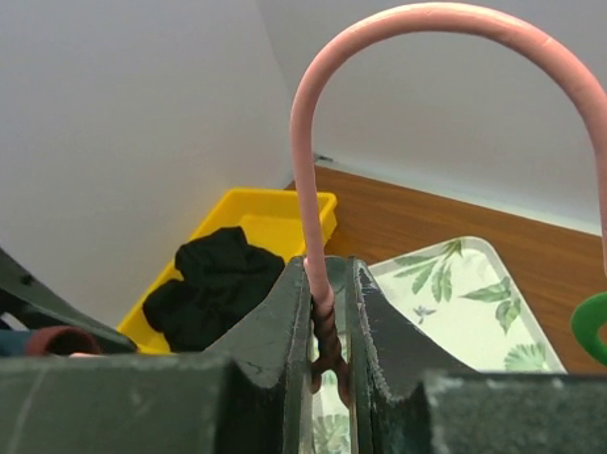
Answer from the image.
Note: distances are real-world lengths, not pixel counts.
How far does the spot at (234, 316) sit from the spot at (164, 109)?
about 37.5 centimeters
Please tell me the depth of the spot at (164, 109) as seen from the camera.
about 88.7 centimeters
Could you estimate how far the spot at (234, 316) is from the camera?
about 77.8 centimeters
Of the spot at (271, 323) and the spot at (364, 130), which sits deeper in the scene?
the spot at (364, 130)
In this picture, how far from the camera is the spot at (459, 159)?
about 87.5 centimeters
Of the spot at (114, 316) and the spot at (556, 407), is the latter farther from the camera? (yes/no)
no
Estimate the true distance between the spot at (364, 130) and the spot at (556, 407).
about 98.4 centimeters
